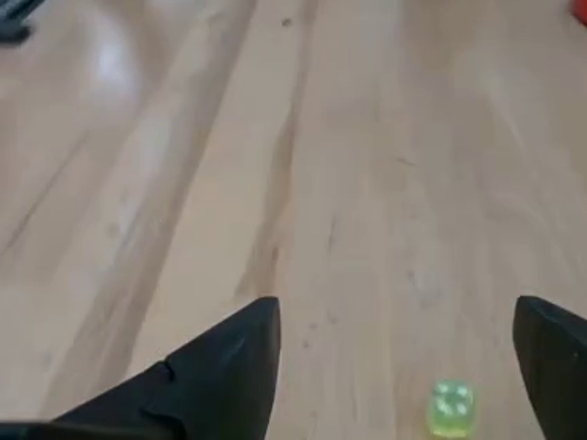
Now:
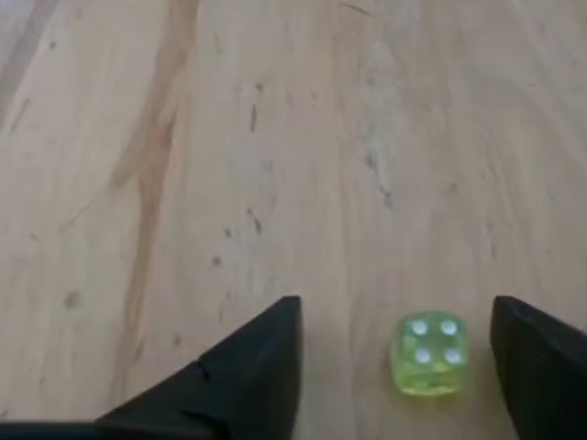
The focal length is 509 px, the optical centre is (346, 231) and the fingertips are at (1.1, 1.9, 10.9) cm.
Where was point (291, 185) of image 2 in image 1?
[356, 293]
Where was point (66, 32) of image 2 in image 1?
[204, 188]
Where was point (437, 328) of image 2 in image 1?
[455, 389]
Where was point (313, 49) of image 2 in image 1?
[372, 193]
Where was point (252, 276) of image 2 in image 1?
[329, 356]
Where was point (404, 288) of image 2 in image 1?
[433, 364]
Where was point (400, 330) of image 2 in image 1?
[429, 391]
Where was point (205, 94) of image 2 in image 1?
[298, 228]
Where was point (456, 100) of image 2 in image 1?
[475, 228]
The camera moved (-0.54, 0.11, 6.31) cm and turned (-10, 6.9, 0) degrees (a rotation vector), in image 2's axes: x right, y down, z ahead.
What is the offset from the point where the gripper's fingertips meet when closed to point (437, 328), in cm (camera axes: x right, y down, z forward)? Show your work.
In image 1: (455, 389)
Lens distortion: small
Without the rotation = (455, 389) rotated by (10, -6.9, 0) degrees = (389, 294)
Parallax in x = 389 - 437 = -48 px
Pixels from centre = 389 - 346 = 43 px
Depth = (focal length * move right - pixels from centre * move ahead) / parallax = (509 * (-0.54) - 43 * 6.31) / (-48) = (-274.86 - 271.33) / (-48) = -546.19 / (-48) = 11.4 cm
Right of the camera = (x - centre x) * depth / focal length = (437 - 346) * 11.4 / 509 = 2.0 cm
Down from the camera = (y - centre y) * depth / focal length = (328 - 231) * 11.4 / 509 = 2.2 cm
Offset = (right, down, depth) - fingertips = (2.0, 2.2, 11.4) - (1.1, 1.9, 10.9) = (0.9, 0.3, 0.5) cm
Between the fingers? yes
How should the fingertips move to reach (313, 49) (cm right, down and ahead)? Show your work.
In image 1: (372, 193)
Lens distortion: small
Without the rotation = (372, 193) rotated by (10, -6.9, 0) degrees = (310, 101)
Parallax in y = 101 - 49 = 52 px
Pixels from centre = 101 - 231 = -130 px
Depth = (focal length * move down - pixels from centre * move ahead) / parallax = (509 * 0.11 - (-130) * 6.31) / 52 = (55.99 - (-820.3)) / 52 = 876.29 / 52 = 16.9 cm
Right of the camera = (x - centre x) * depth / focal length = (313 - 346) * 16.9 / 509 = -1.1 cm
Down from the camera = (y - centre y) * depth / focal length = (49 - 231) * 16.9 / 509 = -6.0 cm
Offset = (right, down, depth) - fingertips = (-1.1, -6.0, 16.9) - (1.1, 1.9, 10.9) = (-2.2, -7.9, 6.0) cm
Between the fingers? no
